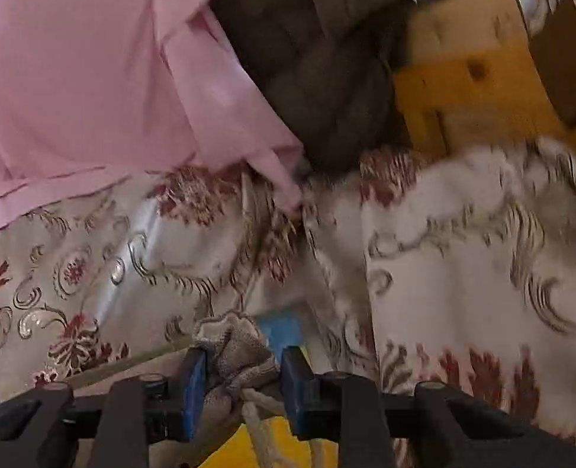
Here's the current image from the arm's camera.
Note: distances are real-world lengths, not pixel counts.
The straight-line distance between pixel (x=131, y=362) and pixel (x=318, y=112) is 403 millimeters.
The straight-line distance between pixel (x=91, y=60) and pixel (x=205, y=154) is 431 millimeters.
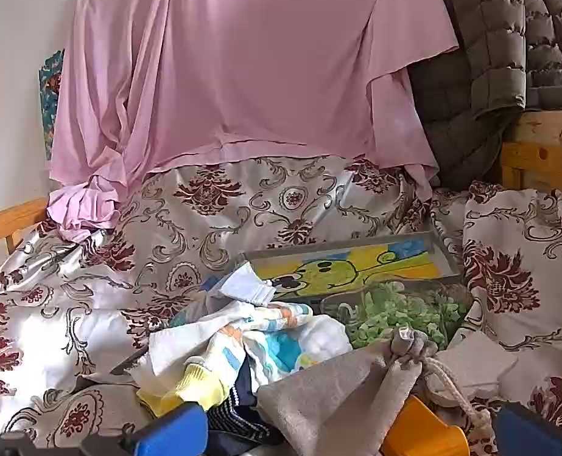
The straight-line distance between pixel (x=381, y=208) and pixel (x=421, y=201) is 113 millimeters.
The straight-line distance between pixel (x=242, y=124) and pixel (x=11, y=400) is 1057 millimeters.
